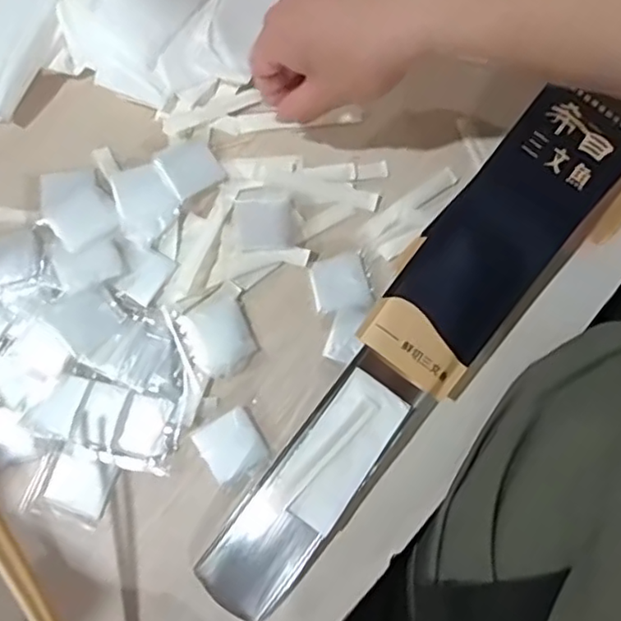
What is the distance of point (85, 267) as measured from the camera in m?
0.432

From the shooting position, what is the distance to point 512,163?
42.8 cm

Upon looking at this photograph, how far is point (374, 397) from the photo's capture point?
0.406 m

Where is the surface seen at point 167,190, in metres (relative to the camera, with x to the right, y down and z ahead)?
(-0.103, -0.086, 0.451)

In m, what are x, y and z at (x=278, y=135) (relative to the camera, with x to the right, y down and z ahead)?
(-0.023, -0.130, 0.468)

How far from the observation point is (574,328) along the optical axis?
0.446 meters

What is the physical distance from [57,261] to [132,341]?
7.8 centimetres

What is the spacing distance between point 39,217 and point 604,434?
0.386 metres

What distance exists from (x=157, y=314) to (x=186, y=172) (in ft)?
0.349

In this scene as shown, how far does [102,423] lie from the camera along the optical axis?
407mm

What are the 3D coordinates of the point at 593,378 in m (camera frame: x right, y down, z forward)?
(0.167, 0.040, 0.373)

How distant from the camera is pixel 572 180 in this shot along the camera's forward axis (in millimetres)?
427

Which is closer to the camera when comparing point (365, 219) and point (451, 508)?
point (451, 508)

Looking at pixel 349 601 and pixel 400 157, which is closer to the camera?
pixel 349 601

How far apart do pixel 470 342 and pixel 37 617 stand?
29.6 centimetres

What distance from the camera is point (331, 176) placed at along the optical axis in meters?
0.462

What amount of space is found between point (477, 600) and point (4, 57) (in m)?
0.458

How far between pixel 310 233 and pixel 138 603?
27.0 centimetres

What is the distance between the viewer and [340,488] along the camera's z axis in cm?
39.8

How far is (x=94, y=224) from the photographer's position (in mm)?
441
